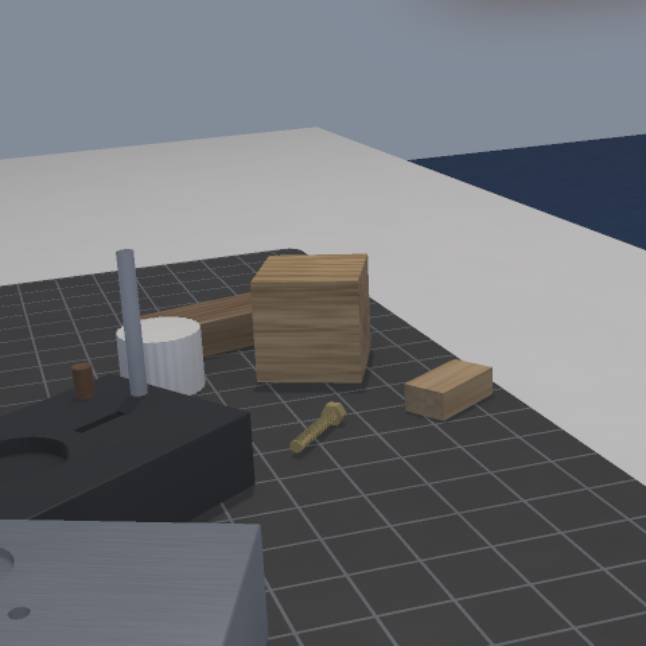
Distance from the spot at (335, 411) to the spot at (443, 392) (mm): 49 mm
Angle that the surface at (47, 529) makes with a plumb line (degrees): 90°
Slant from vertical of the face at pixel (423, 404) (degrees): 0°
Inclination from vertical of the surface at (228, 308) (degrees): 89°
